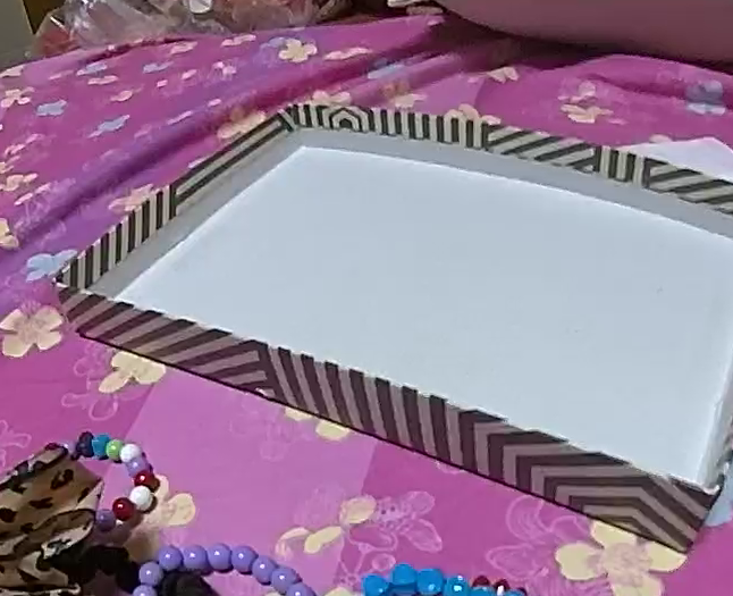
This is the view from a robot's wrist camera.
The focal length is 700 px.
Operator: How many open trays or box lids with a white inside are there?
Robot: There is one.
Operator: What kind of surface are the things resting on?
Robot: They are resting on a pink and purple cloth with a flower pattern.
Operator: camera to point (7,550) distance pls
Answer in cm. A rough figure will do. Don't use digits.
Robot: Nineteen centimetres
Operator: Need depth of point (410,285) from the camera. Answer in cm. A rough figure will do. Don't use digits.
Robot: Thirty-six centimetres
Operator: Need to know if point (220,349) is further from the camera than point (204,315).
Robot: No
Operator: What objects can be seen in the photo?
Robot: Striped box lid, beaded bracelets, leopard-print fabric, flowered cloth, clear plastic bag
Operator: Camera-to-spot at (625,1) range (cm)? A rough figure will do. Don't use digits.
Robot: Fifty-four centimetres
